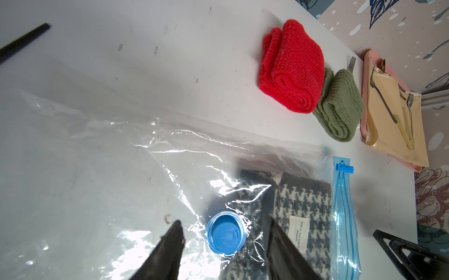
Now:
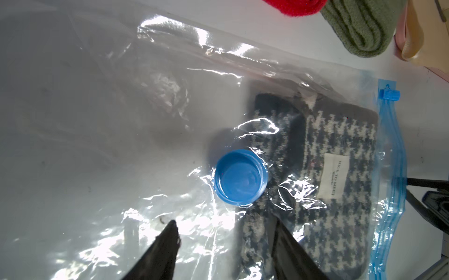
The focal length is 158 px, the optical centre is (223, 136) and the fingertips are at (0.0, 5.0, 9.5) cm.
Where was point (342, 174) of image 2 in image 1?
[304, 233]
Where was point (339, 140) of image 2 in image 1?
[301, 205]
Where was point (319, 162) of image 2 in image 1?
[286, 222]
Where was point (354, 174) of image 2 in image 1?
[314, 233]
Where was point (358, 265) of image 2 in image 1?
out of view
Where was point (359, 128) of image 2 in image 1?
[316, 196]
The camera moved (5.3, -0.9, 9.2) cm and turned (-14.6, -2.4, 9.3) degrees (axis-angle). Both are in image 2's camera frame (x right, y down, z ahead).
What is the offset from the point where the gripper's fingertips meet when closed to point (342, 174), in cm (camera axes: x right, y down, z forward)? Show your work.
Match in image 1: (304, 233)
Lens distortion: small, but non-square pixels can throw off triangulation
Depth ≈ 18.0 cm
Right of the camera ≈ 13.6 cm
Down from the camera ≈ 4.1 cm
Offset = (right, down, depth) - fingertips = (13.6, 4.1, 18.0) - (0.0, 5.0, 9.5) = (13.6, -0.9, 8.5) cm
If I closed now, would that point be between the fingertips? no
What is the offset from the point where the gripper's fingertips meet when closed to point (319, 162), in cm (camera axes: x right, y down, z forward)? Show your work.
Match in image 1: (286, 222)
Lens distortion: small, but non-square pixels can throw off triangulation
Depth ≈ 16.9 cm
Right of the camera ≈ 10.3 cm
Down from the camera ≈ 2.6 cm
Offset = (right, down, depth) - fingertips = (10.3, 2.6, 16.9) - (0.0, 5.0, 9.5) = (10.3, -2.4, 7.4) cm
If I closed now, would that point be between the fingertips? no
